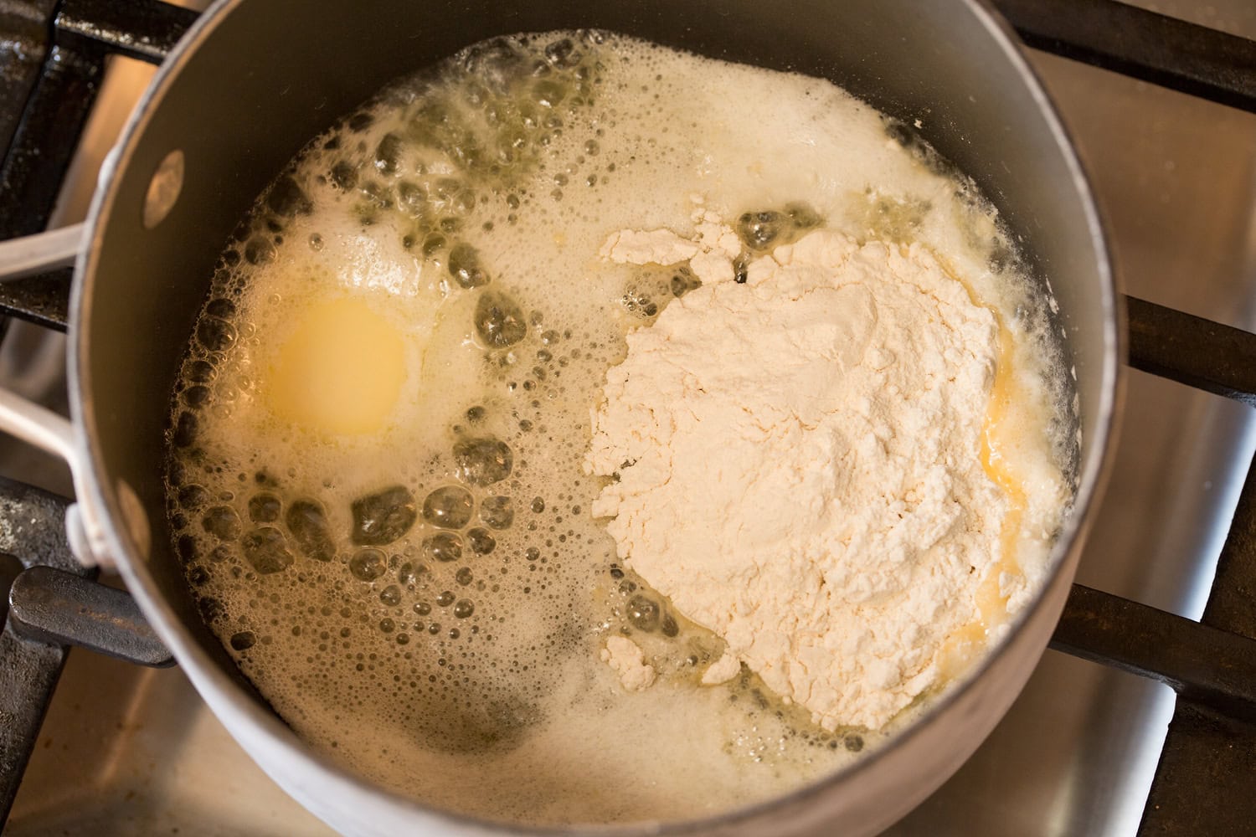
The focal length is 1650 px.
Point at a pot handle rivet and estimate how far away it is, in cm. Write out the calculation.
Pixel: (163, 188)
Edges: (148, 228), (178, 150)
Size in pixels = sqrt((178 - 148)^2 + (228 - 150)^2) = 84 px
True size: about 1.6 cm
Distance = focal length * true size / size in pixels = 1650 * 1.6 / 84 = 31.4 cm
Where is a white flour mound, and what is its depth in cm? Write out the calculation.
Pixel: (811, 467)
Edges: (770, 256), (861, 723)
Size in pixels = sqrt((861 - 770)^2 + (723 - 256)^2) = 476 px
True size: about 9.4 cm
Distance = focal length * true size / size in pixels = 1650 * 9.4 / 476 = 32.6 cm
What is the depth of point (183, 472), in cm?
34.8
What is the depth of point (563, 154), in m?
0.367
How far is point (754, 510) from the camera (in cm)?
32.3
